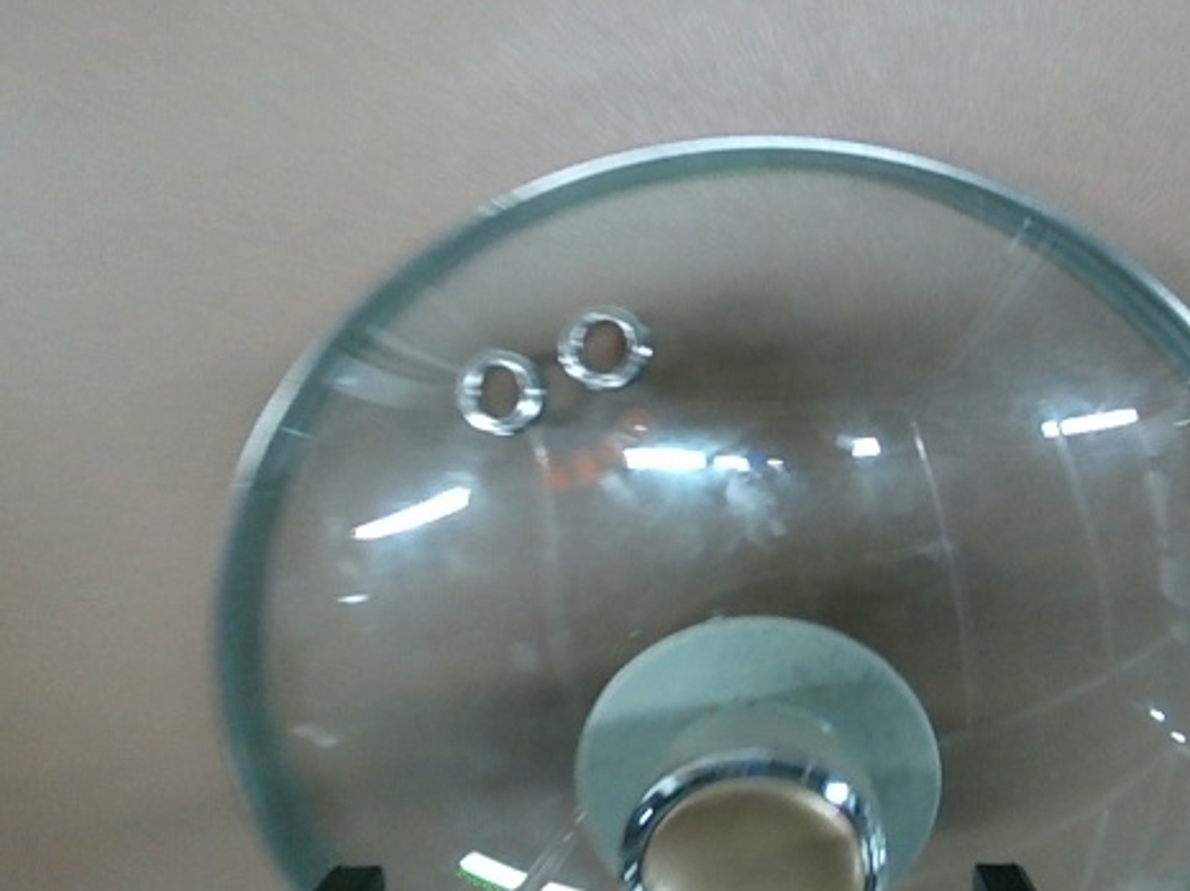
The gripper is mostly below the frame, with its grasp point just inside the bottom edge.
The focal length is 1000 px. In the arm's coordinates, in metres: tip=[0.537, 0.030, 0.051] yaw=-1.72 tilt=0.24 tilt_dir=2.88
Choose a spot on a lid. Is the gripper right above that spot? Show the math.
Lid: at (769, 538)
Going straight down, the gripper lands at: (683, 879)
Offset right in the image ≈ 0.014 m
Offset up in the image ≈ 0.039 m
Image right, in the arm's axes = (cos(yaw), sin(yaw)) = (cos(-1.72), sin(-1.72)) = (-0.149, -0.989)
Image up, in the arm's axes = (-sin(yaw), cos(yaw)) = (0.989, -0.149)
Move = offset right * image right + offset up * image up = 0.014 * (-0.149, -0.989) + 0.039 * (0.989, -0.149) = (0.036, -0.020) m
Target = tip + move = (0.537, 0.030) + (0.036, -0.020) = (0.573, 0.010) m
Length of the move = sqrt(0.036^2 + (-0.020)^2) = 0.041 m
Lined up (within 0.02 m)? 0.041 >= 0.02, so no
